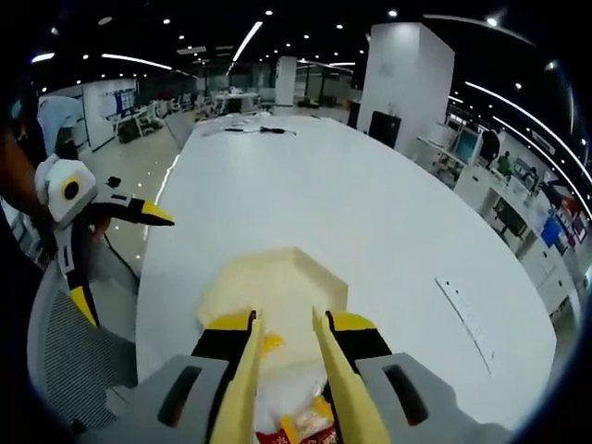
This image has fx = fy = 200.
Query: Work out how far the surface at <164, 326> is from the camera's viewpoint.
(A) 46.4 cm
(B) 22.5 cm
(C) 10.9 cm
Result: (B) 22.5 cm
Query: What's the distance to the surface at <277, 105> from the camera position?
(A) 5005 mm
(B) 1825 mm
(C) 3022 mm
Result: (A) 5005 mm
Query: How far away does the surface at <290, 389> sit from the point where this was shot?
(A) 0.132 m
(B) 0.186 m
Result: (B) 0.186 m
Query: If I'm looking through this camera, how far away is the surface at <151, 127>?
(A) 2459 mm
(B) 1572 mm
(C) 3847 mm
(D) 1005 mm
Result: (C) 3847 mm
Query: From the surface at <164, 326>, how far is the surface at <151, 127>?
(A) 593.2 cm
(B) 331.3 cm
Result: (A) 593.2 cm
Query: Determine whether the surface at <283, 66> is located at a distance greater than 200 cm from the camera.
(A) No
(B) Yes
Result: (B) Yes
